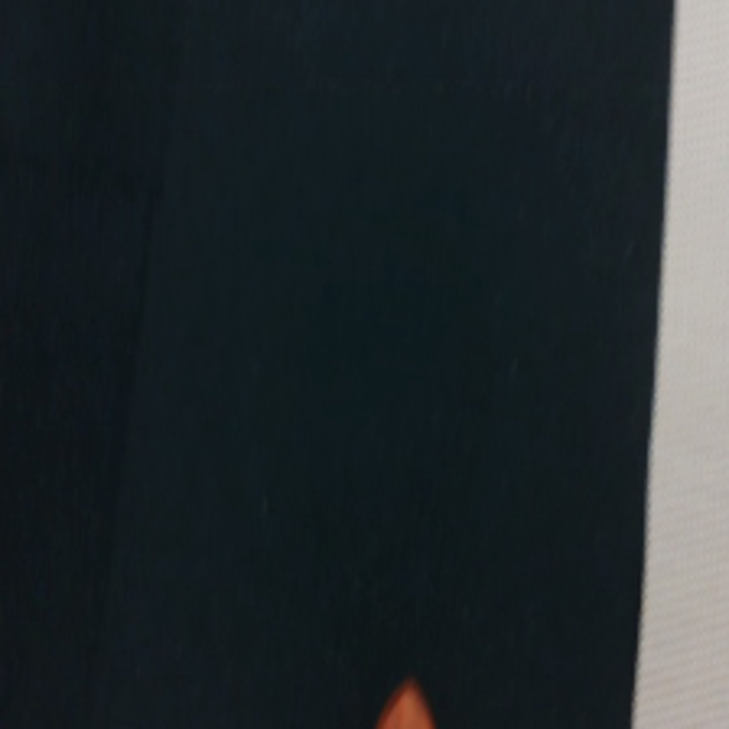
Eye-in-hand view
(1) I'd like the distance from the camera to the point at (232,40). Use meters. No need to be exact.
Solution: Somewhere near 0.23 meters.
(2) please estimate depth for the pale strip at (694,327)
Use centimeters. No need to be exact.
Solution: Its depth is about 23 centimeters.
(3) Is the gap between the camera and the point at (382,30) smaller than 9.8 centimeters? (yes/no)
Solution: no
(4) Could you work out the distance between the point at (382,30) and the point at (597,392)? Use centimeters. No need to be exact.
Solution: Close to 9 centimeters.
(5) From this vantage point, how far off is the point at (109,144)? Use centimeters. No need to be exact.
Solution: Looks like 23 centimeters.
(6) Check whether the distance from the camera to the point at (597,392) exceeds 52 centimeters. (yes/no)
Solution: no
